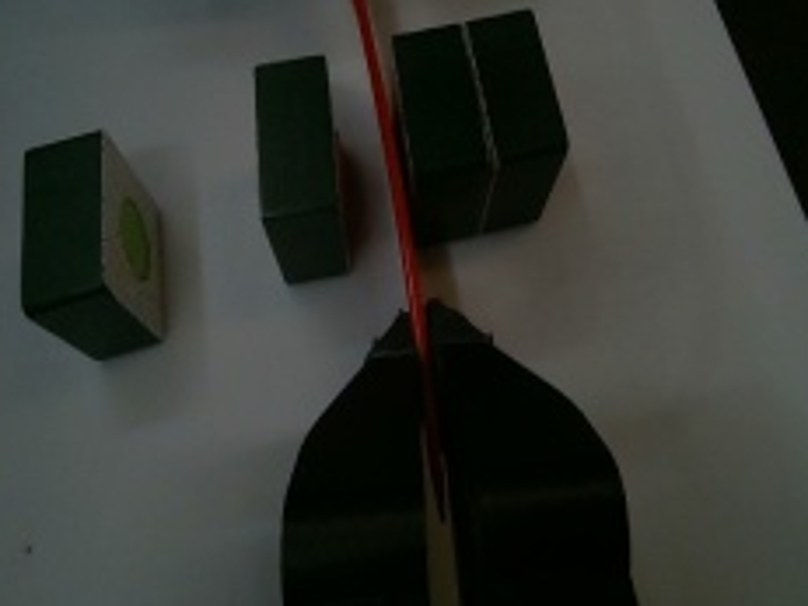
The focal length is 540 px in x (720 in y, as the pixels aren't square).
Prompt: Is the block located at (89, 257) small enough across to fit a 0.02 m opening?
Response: No

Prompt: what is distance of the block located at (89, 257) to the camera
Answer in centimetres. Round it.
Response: 14 cm

